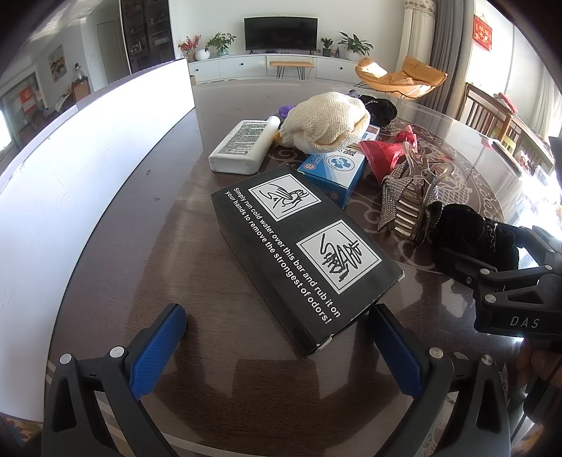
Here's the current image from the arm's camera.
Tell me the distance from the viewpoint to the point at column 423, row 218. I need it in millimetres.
Maybe 128 millimetres.

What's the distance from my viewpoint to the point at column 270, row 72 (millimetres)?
The depth is 2047 millimetres.

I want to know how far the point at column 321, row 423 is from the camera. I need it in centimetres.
Roughly 7.9 centimetres.

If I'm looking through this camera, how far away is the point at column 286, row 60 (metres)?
It's about 1.896 metres away.

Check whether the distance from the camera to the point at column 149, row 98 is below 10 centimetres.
no

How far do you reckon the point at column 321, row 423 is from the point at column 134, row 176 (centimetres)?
The distance is about 27.2 centimetres.

